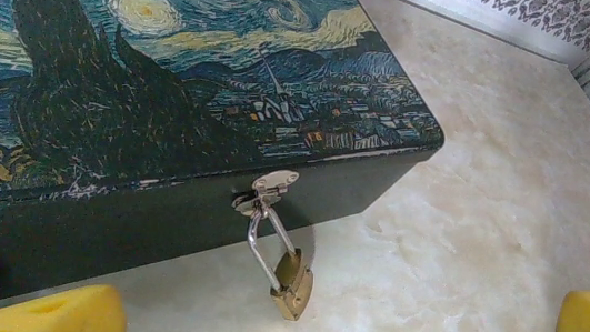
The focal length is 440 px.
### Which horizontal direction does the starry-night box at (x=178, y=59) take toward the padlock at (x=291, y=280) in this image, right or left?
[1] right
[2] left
1

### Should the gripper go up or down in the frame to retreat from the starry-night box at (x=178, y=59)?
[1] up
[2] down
2

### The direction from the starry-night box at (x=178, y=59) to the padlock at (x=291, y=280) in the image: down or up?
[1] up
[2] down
2

